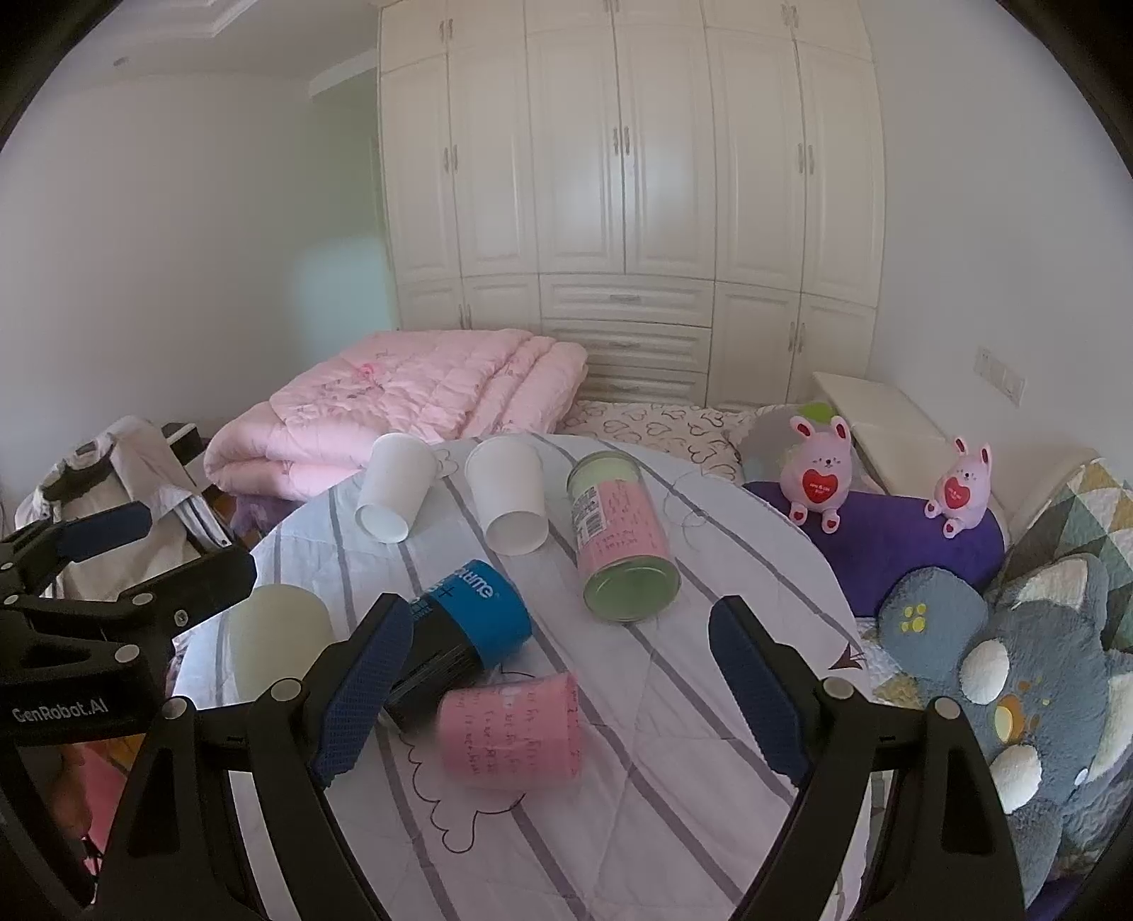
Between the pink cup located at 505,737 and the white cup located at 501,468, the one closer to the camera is the pink cup.
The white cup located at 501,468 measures 6cm across.
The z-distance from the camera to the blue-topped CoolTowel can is 24cm.
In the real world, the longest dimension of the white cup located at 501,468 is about 10cm.
